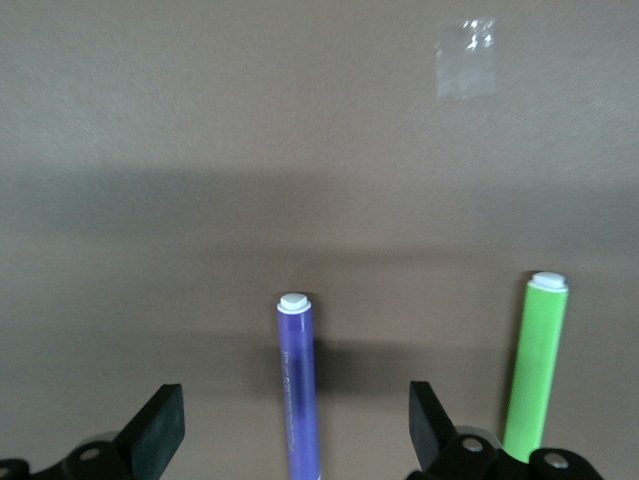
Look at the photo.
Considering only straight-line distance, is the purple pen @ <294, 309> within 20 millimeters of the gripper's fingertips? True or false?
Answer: False
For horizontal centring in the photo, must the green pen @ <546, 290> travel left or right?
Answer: Left
